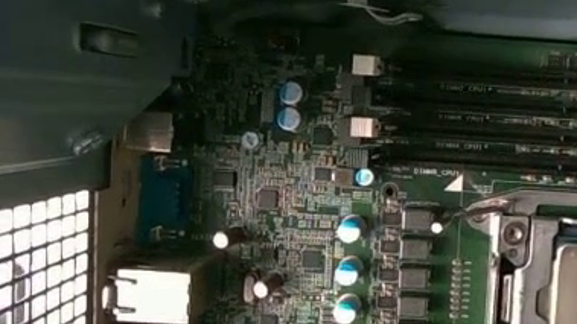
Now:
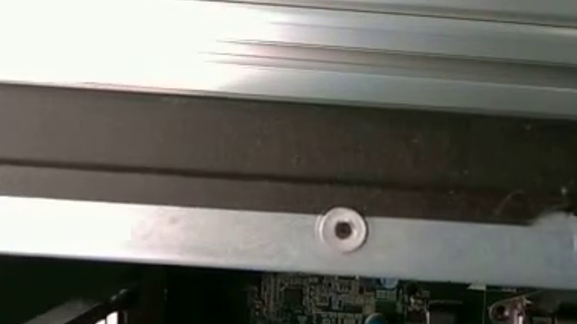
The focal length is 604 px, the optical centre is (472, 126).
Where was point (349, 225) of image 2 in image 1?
out of view
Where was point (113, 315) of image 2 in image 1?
[84, 193]
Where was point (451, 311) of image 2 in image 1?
[427, 209]
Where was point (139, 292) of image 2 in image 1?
[111, 178]
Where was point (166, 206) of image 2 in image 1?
out of view
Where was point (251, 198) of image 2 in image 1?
out of view
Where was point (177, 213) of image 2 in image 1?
out of view
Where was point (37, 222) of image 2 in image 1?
out of view
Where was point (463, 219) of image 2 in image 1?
out of view
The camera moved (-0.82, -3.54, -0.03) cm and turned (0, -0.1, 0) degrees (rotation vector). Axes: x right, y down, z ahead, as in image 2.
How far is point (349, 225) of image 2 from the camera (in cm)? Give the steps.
Same point in image 1: out of view, so can't triangulate
Estimated depth ≈ 6.5 cm
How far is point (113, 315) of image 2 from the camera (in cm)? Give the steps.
Same point in image 1: (84, 193)
Lens distortion: small
Without the rotation = (84, 193) rotated by (0, 0.1, 0) degrees = (85, 193)
Parallax in y = 193 − 315 = -122 px
Pixels from centre = 193 − 126 = 67 px
Depth = (focal length × move down − pixels from centre × move ahead) / parallax = (604 × (-3.54) − 67 × (-0.03)) / (-122) = (-2138.16 − (-2.01)) / (-122) = -2136.15 / (-122) = 17.5 cm
